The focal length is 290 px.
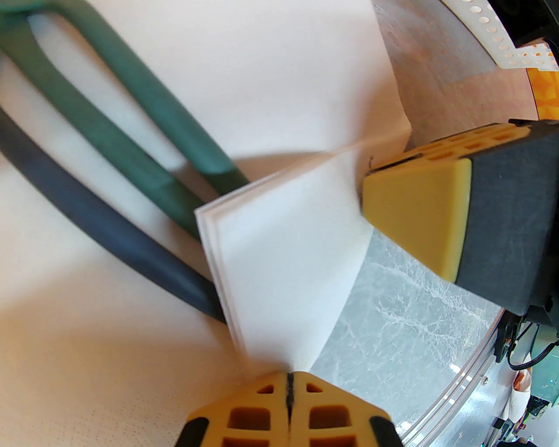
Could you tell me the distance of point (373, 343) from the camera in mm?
114

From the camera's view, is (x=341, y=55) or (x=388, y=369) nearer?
(x=341, y=55)

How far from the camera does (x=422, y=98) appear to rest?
0.380 ft

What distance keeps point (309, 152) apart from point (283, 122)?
0.041 ft

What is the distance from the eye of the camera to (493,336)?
22.2 centimetres

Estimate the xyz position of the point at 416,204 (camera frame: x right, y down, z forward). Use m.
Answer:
(0.037, -0.008, 0.075)

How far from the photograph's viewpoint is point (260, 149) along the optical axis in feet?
0.259

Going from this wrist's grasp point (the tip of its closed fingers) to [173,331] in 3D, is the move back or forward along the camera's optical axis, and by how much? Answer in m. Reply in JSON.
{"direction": "back", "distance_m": 0.019}

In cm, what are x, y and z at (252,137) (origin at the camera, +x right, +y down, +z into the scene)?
(-0.8, -2.6, 7.7)

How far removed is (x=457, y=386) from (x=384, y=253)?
0.183 metres

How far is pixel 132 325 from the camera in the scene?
6.7 cm

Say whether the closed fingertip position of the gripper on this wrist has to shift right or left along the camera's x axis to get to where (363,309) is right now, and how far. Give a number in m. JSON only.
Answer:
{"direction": "right", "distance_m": 0.037}

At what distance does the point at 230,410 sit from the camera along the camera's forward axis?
0.064 m

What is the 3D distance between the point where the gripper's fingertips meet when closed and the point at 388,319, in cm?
5.8

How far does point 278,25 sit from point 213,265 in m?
0.078

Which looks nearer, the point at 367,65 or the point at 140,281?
the point at 140,281

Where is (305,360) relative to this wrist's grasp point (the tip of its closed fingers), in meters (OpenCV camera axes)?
(0.013, -0.002, 0.002)

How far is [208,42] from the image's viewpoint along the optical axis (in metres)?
0.067

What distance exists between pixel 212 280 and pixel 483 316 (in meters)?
0.222

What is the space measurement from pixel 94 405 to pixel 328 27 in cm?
14.9

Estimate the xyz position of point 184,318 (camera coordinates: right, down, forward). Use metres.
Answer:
(-0.026, 0.023, 0.074)

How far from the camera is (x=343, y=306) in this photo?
0.102 metres

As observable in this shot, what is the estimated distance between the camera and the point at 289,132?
83 mm

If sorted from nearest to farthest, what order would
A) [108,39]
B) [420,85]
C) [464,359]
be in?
[108,39], [420,85], [464,359]

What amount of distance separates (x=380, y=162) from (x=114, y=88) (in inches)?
3.52

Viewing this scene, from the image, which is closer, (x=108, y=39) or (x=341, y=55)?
(x=108, y=39)

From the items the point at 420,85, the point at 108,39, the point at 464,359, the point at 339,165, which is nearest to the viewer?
the point at 108,39
